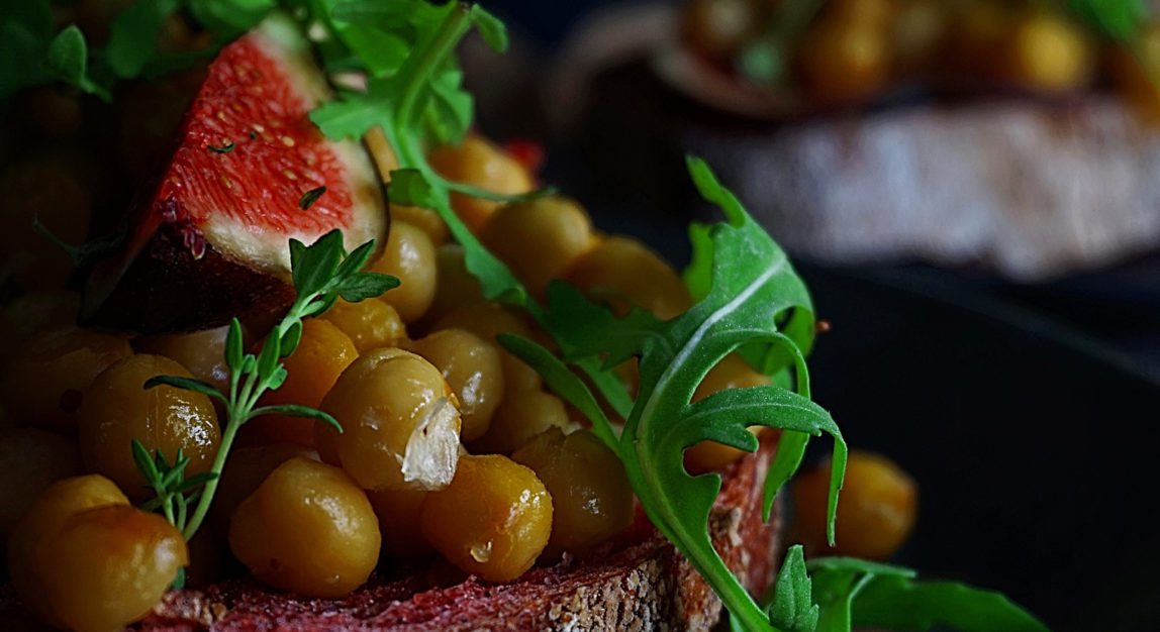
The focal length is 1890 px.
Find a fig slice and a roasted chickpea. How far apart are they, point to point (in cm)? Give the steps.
Fig slice: at (237, 197), depth: about 14.2 cm
Roasted chickpea: at (307, 530), depth: about 12.9 cm
Difference across the image: about 2.5 cm
Depth difference = 14.2 - 12.9 = 1.3 cm
Total distance = sqrt(difference across the image^2 + depth difference^2) = sqrt(2.5^2 + 1.3^2) = 2.8 cm
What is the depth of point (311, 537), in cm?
12.9
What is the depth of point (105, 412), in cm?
13.1
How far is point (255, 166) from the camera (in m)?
0.148
